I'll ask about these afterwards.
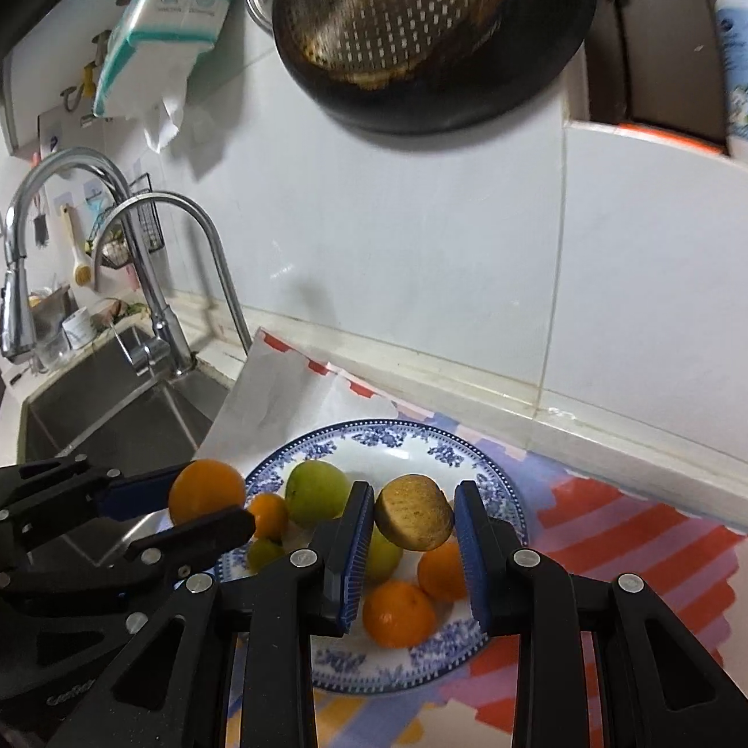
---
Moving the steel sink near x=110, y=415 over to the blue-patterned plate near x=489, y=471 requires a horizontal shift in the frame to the right.
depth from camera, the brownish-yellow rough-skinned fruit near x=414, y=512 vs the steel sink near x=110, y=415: closer
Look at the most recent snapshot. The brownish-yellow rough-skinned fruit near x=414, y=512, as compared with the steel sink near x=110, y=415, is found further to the right in the image.
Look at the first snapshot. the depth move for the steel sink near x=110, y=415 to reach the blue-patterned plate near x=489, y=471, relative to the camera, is closer
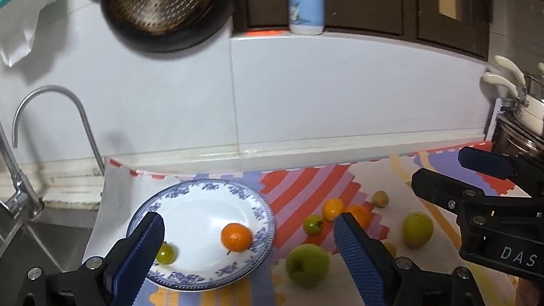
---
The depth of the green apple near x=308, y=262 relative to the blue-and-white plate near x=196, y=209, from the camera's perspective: closer.
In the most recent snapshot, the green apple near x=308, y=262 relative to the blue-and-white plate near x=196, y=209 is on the right.
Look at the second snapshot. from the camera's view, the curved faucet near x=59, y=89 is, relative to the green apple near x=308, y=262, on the left.
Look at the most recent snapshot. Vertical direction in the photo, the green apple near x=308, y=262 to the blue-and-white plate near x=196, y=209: up.
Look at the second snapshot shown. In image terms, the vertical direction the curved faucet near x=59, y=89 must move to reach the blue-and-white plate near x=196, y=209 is down.
